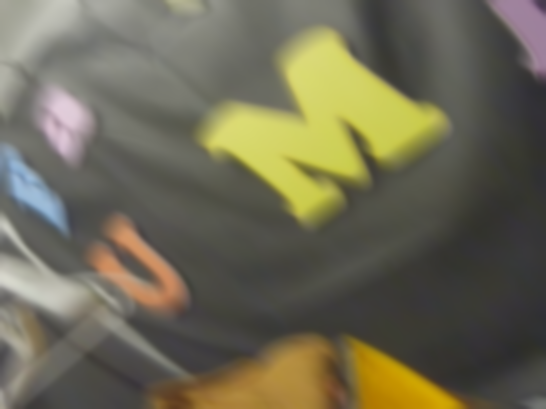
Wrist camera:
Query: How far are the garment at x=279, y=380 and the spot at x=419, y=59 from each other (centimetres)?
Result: 47.4
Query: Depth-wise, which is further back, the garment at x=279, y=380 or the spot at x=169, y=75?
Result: spot at x=169, y=75
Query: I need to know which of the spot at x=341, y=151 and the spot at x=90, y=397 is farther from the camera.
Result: spot at x=90, y=397
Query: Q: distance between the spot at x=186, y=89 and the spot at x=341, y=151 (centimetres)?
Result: 29.8
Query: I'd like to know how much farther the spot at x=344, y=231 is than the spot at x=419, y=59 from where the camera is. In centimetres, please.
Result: 21.0
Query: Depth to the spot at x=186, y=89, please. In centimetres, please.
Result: 55.0
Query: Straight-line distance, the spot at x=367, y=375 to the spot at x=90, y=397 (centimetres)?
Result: 97.3
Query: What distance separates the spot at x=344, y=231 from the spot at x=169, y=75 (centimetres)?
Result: 46.2
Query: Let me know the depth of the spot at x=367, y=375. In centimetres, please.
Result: 10.3
